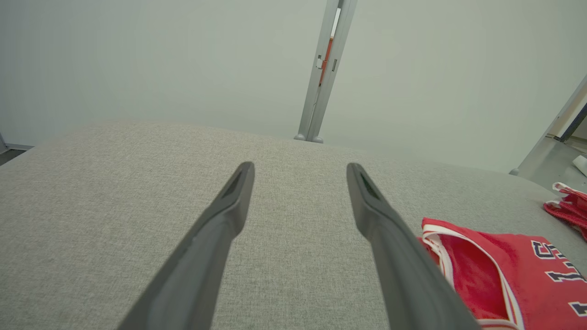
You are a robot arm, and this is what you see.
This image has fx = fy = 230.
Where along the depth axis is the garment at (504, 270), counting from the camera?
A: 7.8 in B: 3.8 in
A: 7.8 in
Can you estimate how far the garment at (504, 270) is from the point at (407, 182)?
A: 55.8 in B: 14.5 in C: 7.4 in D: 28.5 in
C: 7.4 in
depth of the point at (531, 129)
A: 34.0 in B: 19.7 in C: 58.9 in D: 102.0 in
A: 34.0 in
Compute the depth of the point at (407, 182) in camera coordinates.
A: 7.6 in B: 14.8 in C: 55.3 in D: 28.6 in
B: 14.8 in
